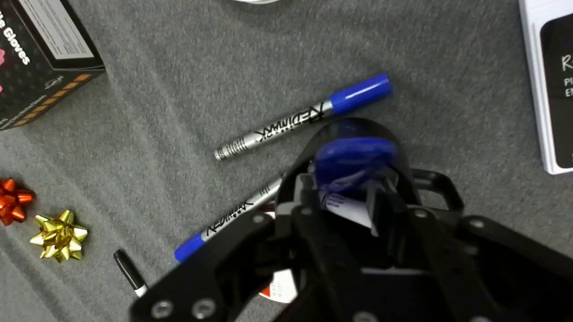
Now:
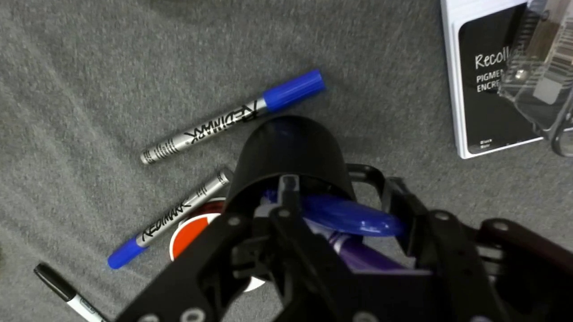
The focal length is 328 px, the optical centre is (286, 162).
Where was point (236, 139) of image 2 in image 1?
[301, 142]
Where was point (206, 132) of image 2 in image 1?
[274, 132]
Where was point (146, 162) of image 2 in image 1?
[218, 157]
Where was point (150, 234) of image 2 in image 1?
[214, 229]
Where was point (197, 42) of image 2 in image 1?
[274, 49]
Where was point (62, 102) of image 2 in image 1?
[158, 102]
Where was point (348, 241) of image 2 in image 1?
moved
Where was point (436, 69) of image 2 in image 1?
[515, 74]
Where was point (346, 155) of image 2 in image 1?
[413, 164]
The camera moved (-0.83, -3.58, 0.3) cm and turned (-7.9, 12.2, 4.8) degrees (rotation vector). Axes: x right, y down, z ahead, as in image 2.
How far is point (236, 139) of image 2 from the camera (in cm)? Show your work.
Same point in image 1: (301, 142)
Lens distortion: small
Corrected for the turn = (301, 142) rotated by (7.9, -12.2, -4.8) degrees = (226, 97)
Disparity in y = 97 - 139 = -42 px
Pixels from centre = 97 - 162 = -65 px
Depth = (focal length * move down - pixels from centre * move ahead) / disparity = (328 * (-3.58) - (-65) * 0.3) / (-42) = (-1174.24 - (-19.5)) / (-42) = -1154.74 / (-42) = 27.5 cm
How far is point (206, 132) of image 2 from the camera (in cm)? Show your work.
Same point in image 1: (274, 132)
Lens distortion: small
Corrected for the turn = (274, 132) rotated by (7.9, -12.2, -4.8) degrees = (197, 88)
Disparity in y = 88 - 132 = -44 px
Pixels from centre = 88 - 162 = -74 px
Depth = (focal length * move down - pixels from centre * move ahead) / disparity = (328 * (-3.58) - (-74) * 0.3) / (-44) = (-1174.24 - (-22.2)) / (-44) = -1152.04 / (-44) = 26.2 cm
